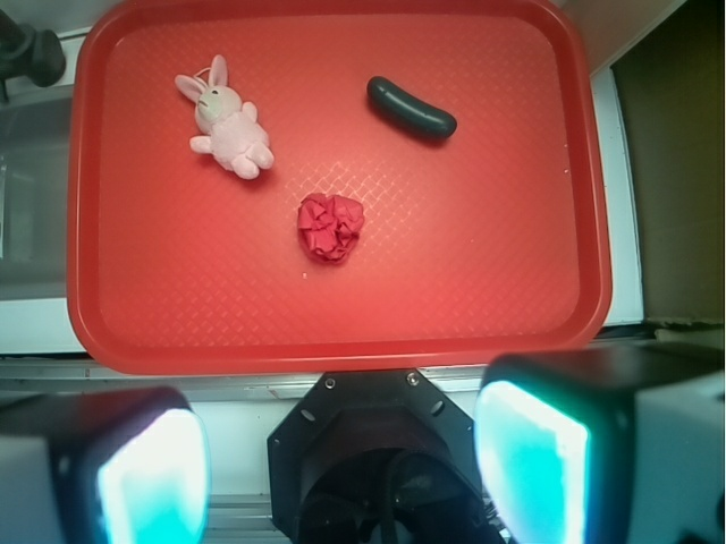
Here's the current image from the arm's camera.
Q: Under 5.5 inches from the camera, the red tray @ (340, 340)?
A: Nope.
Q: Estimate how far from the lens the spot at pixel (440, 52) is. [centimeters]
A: 29.2 centimeters.
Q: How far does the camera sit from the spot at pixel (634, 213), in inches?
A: 11.5 inches.
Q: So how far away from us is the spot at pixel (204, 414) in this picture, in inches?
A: 10.9 inches.
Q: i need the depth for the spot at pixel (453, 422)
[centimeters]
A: 25.7 centimeters.
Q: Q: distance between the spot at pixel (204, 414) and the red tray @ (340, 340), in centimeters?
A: 11.6 centimeters.
